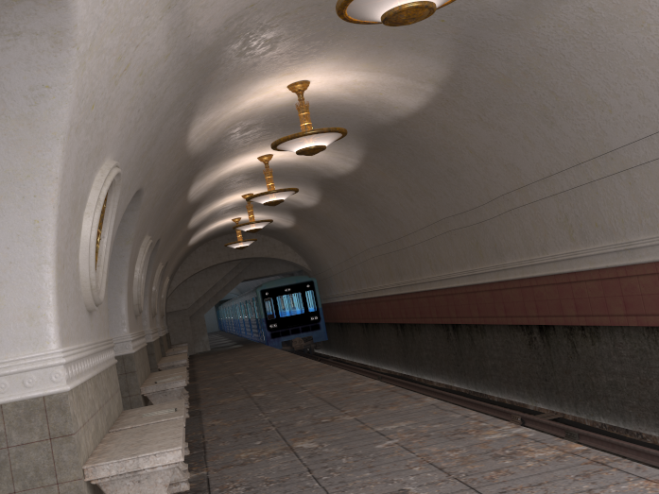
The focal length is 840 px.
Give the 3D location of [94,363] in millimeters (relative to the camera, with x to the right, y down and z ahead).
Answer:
(-1832, 906, 6437)

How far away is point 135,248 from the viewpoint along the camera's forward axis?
37.2 ft

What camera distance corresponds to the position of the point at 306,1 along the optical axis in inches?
308

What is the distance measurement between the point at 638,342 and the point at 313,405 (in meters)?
3.75

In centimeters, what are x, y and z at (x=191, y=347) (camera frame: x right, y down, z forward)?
(-510, 370, 3078)

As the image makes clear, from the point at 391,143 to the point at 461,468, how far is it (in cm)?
860

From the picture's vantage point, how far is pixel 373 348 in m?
23.5

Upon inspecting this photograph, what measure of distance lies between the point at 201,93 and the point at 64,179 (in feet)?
13.3

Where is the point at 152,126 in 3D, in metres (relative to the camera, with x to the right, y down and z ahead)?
(-1.69, -1.16, 7.93)

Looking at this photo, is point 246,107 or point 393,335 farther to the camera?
point 393,335

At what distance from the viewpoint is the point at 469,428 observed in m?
6.81

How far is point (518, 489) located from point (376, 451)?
1.90m

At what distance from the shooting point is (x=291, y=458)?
22.4ft

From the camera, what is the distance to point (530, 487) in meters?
4.74

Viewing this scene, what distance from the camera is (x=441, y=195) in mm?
14064

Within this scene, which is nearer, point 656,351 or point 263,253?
point 656,351

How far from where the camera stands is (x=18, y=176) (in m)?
4.78

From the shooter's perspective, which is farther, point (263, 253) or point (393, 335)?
point (263, 253)

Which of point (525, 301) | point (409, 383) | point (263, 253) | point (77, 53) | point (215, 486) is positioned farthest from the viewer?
point (263, 253)

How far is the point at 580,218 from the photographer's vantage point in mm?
10163

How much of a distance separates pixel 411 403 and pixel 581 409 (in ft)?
12.3

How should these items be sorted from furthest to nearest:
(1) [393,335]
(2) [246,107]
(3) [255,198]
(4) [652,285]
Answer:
(1) [393,335]
(3) [255,198]
(2) [246,107]
(4) [652,285]

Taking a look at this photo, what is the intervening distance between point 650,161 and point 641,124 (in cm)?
38
